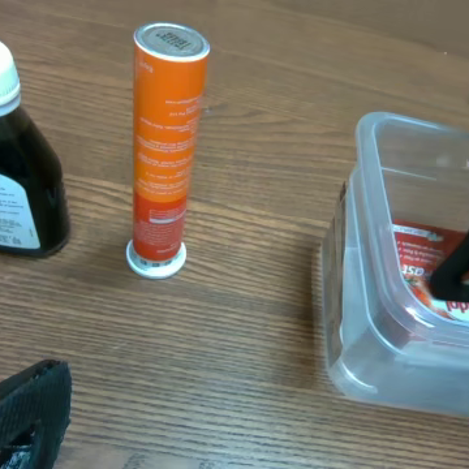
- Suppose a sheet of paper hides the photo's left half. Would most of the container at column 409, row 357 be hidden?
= no
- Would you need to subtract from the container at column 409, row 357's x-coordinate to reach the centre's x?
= yes
